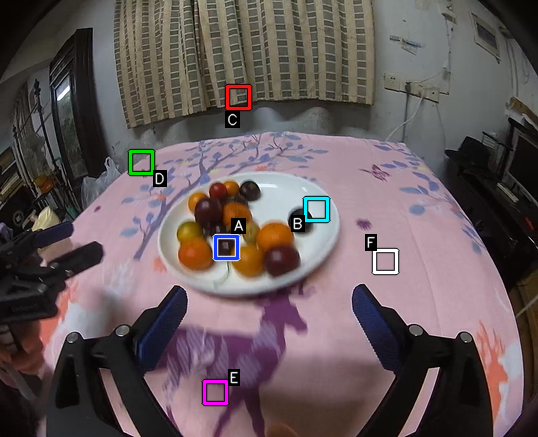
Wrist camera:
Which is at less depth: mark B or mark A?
I'd say mark A.
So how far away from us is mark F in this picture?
Roughly 9.1 inches.
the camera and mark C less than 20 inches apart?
no
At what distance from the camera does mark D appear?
23.1 inches, roughly.
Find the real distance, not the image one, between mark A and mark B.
approx 5.8 inches
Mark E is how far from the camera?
The depth is 5.6 inches.
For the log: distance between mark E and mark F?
They're about 9.5 inches apart.
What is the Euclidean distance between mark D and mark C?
roughly 20.7 inches
